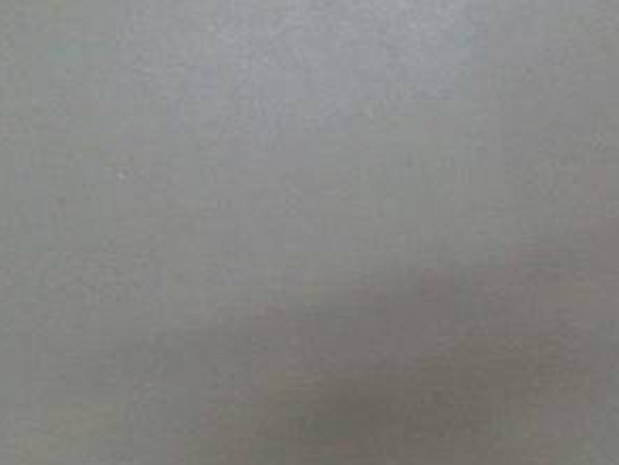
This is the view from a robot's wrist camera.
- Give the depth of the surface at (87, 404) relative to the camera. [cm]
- about 64 cm
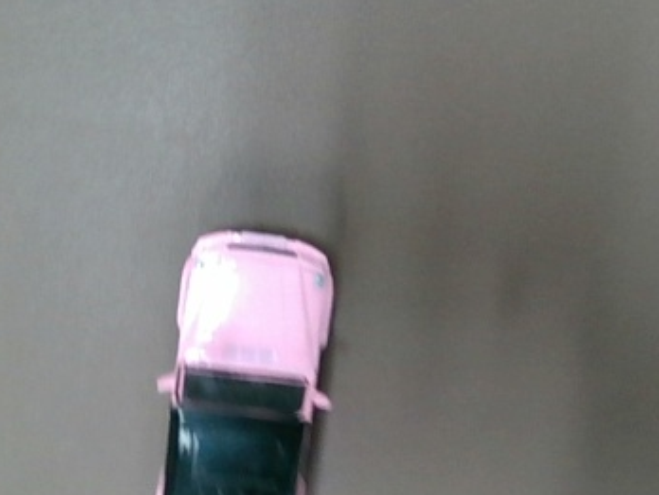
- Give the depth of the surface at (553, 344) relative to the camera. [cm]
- about 28 cm
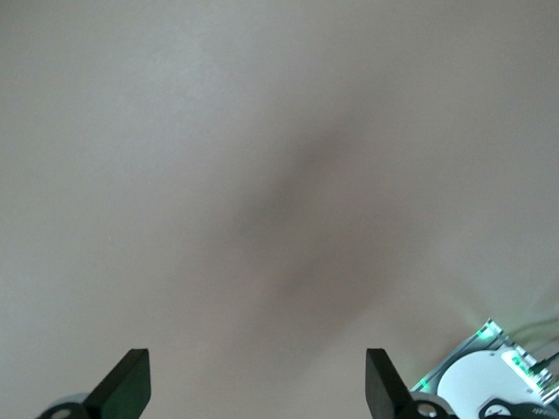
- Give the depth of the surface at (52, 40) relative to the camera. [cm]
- about 42 cm
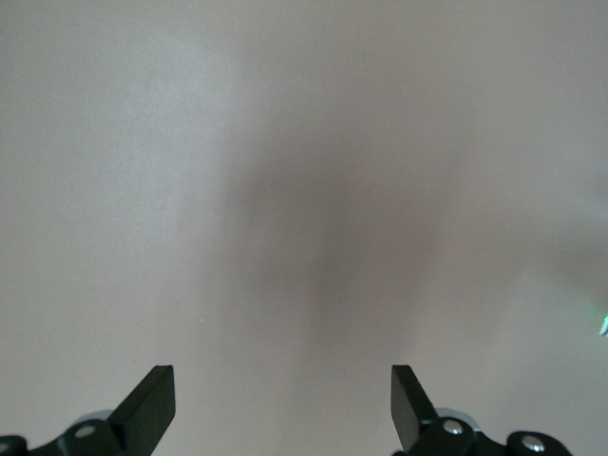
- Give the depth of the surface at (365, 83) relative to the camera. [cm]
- about 38 cm
